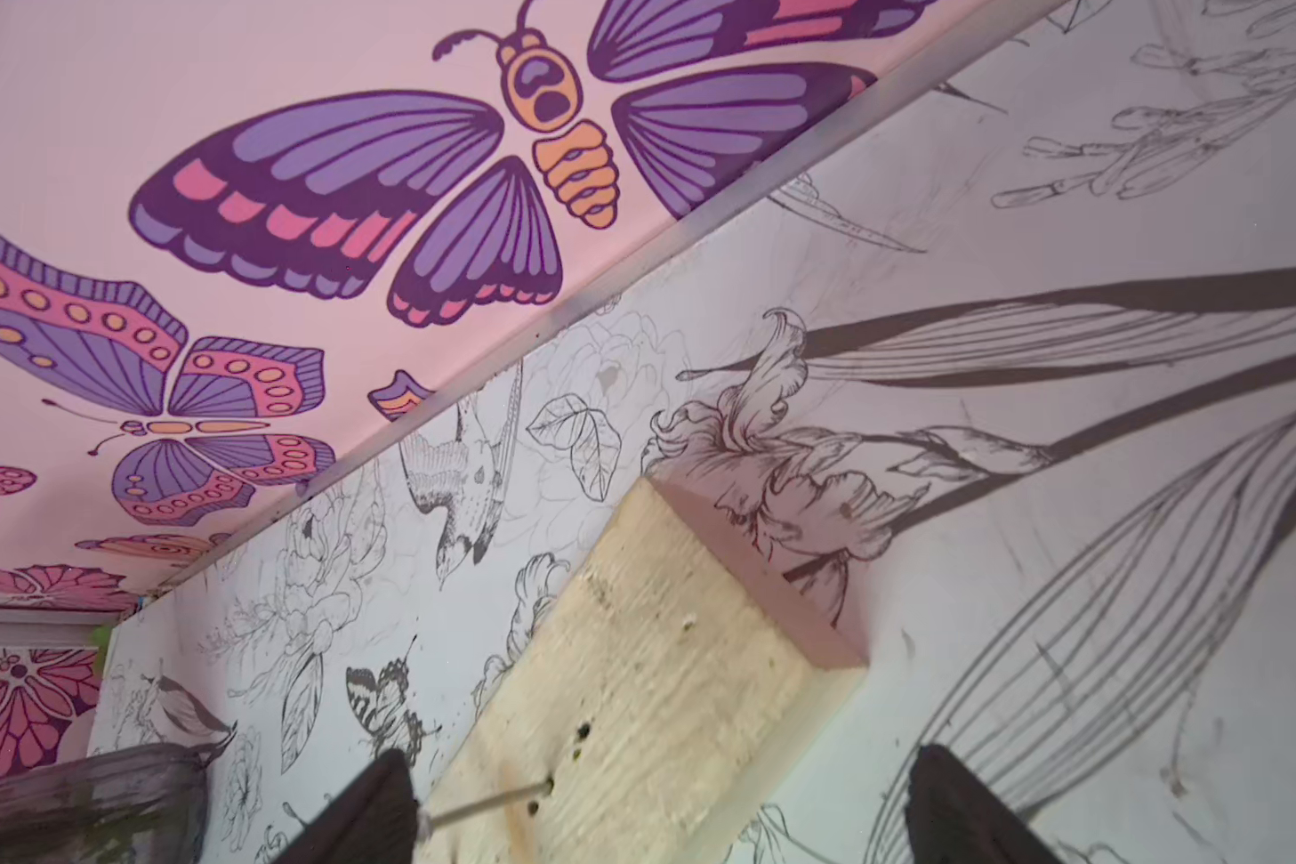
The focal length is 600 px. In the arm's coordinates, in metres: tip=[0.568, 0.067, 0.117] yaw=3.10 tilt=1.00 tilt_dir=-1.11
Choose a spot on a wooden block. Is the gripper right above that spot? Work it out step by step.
Wooden block: at (682, 677)
Going straight down, the gripper lands at: (882, 744)
Gap right in the image ≈ -0.044 m
Gap up in the image ≈ 0.016 m
Image right, in the arm's axes = (cos(yaw), sin(yaw)) = (cos(3.10), sin(3.10)) = (-0.999, 0.042)
Image up, in the arm's axes = (-sin(yaw), cos(yaw)) = (-0.042, -0.999)
Move = gap right · image right + gap up · image up = -0.044 · (-0.999, 0.042) + 0.016 · (-0.042, -0.999) = (0.043, -0.018) m
New position = tip + move = (0.568, 0.067) + (0.043, -0.018) = (0.611, 0.049) m
Length of the move = √(0.043² + (-0.018)²) = 0.047 m
Lined up (within 0.02 m)? 0.047 ≥ 0.02, so no
